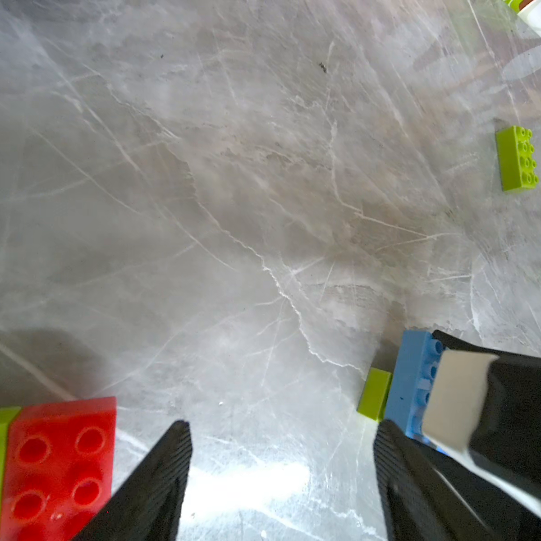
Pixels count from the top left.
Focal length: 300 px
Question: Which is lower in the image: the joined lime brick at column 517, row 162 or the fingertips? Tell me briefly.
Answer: In the image, the fingertips appear lower than the joined lime brick at column 517, row 162.

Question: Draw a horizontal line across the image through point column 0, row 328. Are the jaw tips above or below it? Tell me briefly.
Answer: In the image, the jaw tips are below point column 0, row 328.

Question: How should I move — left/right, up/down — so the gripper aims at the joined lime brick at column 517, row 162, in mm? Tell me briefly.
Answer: 255mm to the right and 34mm up.

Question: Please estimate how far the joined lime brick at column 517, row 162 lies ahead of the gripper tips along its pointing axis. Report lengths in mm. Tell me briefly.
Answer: Approx. 279mm.

